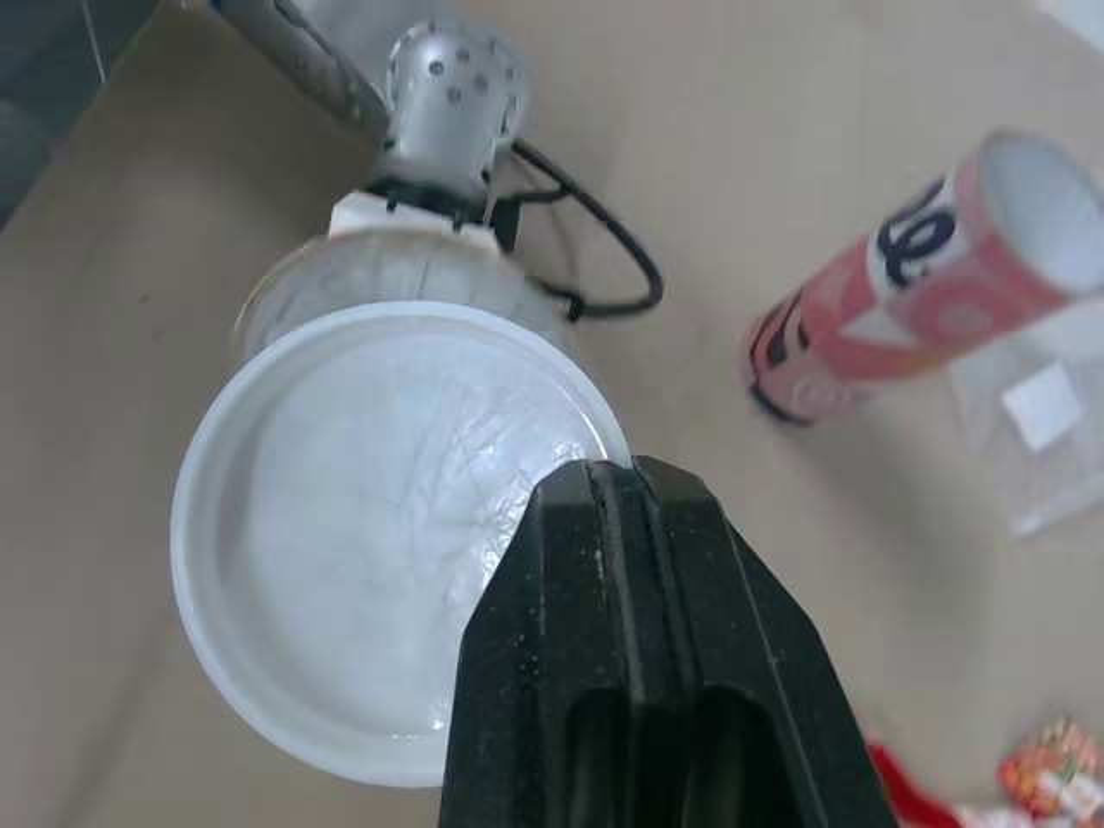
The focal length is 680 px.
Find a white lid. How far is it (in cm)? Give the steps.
Pixel: (363, 470)
Opposite edges: (249, 722), (491, 316)
Size in the image = sqrt((491 - 249)**2 + (722 - 316)**2) = 473 px
True size ~ 6.9 cm
Depth = focal length * true size / size in the image = 680 * 6.9 / 473 = 9.9 cm
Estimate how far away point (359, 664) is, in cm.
10.4
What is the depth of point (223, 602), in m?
0.096
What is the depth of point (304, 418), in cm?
10.2
